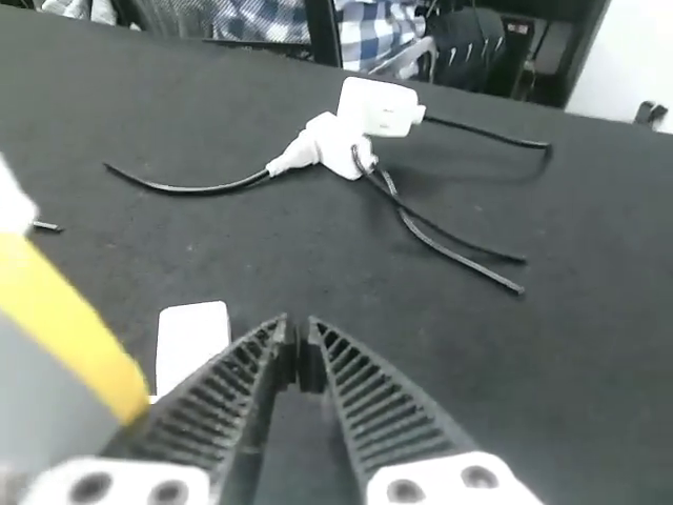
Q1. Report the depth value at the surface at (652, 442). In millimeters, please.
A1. Around 197 mm.

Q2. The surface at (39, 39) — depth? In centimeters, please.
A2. About 45.8 cm from the camera.

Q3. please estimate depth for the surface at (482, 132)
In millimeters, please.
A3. Depth: 340 mm.

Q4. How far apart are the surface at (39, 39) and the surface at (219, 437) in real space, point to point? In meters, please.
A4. About 0.511 m.

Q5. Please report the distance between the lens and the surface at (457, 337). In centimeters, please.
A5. The camera is 23.3 cm from the surface at (457, 337).

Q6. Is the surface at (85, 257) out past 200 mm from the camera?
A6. yep

